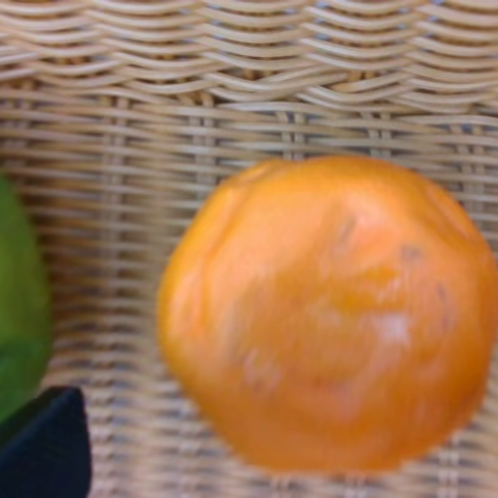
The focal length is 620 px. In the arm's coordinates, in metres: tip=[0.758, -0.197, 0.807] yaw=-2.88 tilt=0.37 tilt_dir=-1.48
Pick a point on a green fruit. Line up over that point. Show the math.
Green fruit: at (10, 316)
Where the gripper would land: (326, 413)
Gap right in the image ~ -0.063 m
Gap up in the image ~ 0.018 m
Image right, in the arm's axes = (cos(yaw), sin(yaw)) = (cos(-2.88), sin(-2.88)) = (-0.966, -0.259)
Image up, in the arm's axes = (-sin(yaw), cos(yaw)) = (0.259, -0.966)
Move = gap right * image right + gap up * image up = -0.063 * (-0.966, -0.259) + 0.018 * (0.259, -0.966) = (0.066, -0.001) m
Target = tip + move = (0.758, -0.197) + (0.066, -0.001) = (0.824, -0.198) m
Distance to move = sqrt(0.066**2 + (-0.001)**2) = 0.066 m
Lined up to begin with (within 0.02 m)? 0.066 >= 0.02, so no
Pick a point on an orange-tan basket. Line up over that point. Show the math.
Orange-tan basket: at (114, 108)
Where the gripper would land: (326, 413)
Gap right in the image ~ -0.051 m
Gap up in the image ~ 0.069 m
Image right, in the arm's axes = (cos(yaw), sin(yaw)) = (cos(-2.88), sin(-2.88)) = (-0.966, -0.259)
Image up, in the arm's axes = (-sin(yaw), cos(yaw)) = (0.259, -0.966)
Move = gap right * image right + gap up * image up = -0.051 * (-0.966, -0.259) + 0.069 * (0.259, -0.966) = (0.067, -0.053) m
Target = tip + move = (0.758, -0.197) + (0.067, -0.053) = (0.825, -0.250) m
Distance to move = sqrt(0.067**2 + (-0.053)**2) = 0.085 m
Lined up to begin with (within 0.02 m)? 0.085 >= 0.02, so no
